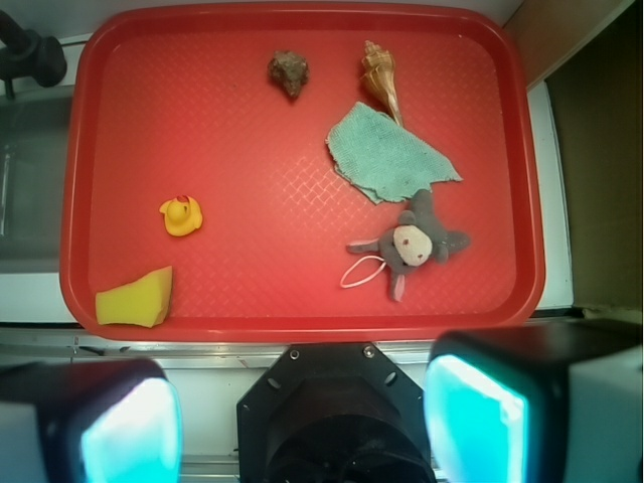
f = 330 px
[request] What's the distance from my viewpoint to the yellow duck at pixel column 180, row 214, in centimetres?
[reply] 27.7cm.
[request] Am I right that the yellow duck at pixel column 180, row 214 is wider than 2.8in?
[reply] No.
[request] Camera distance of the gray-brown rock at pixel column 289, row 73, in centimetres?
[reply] 27.7cm.
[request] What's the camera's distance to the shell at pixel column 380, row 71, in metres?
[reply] 0.277m.
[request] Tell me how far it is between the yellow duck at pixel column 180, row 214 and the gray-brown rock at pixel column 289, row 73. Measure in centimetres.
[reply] 15.0cm.
